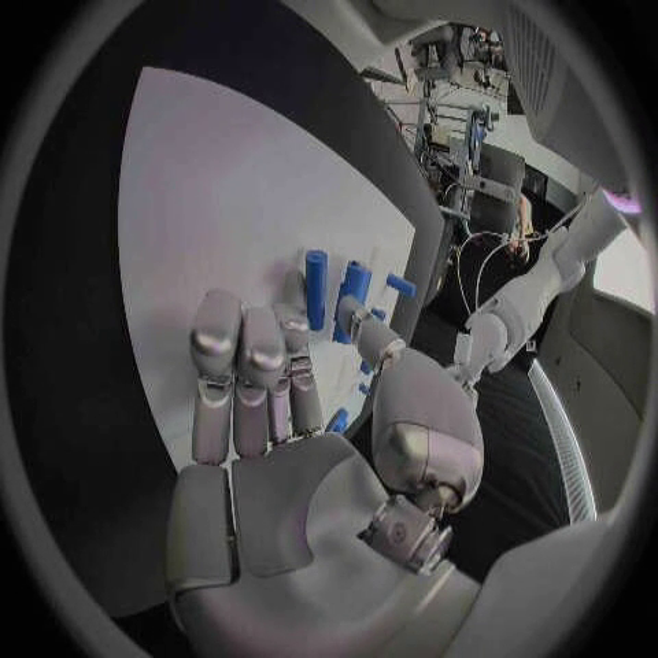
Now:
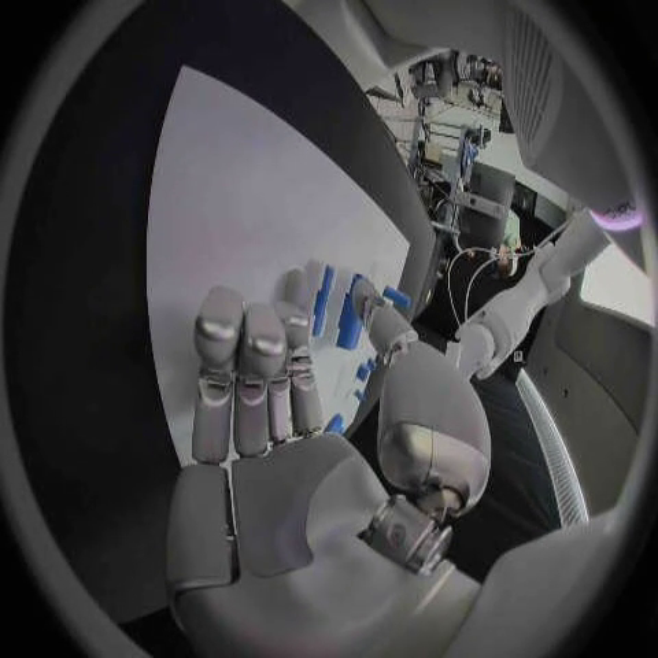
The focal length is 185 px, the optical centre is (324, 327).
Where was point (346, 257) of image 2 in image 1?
[345, 244]
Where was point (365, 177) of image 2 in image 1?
[364, 160]
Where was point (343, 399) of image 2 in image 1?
[346, 394]
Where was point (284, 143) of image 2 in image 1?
[270, 130]
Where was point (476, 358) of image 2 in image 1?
[488, 350]
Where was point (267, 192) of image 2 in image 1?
[254, 183]
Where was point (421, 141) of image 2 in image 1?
[427, 125]
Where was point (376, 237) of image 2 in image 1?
[379, 224]
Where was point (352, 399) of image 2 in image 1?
[357, 393]
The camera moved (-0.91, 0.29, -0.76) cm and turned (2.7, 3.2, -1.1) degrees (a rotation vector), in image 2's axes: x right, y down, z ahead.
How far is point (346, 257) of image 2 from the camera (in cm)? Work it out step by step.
In image 1: (345, 244)
Lens distortion: too large to triangulate
Depth by eye ≈ 17.0 cm
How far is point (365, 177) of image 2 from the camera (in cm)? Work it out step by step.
In image 1: (364, 160)
Lens distortion: too large to triangulate
Depth by eye ≈ 15.6 cm
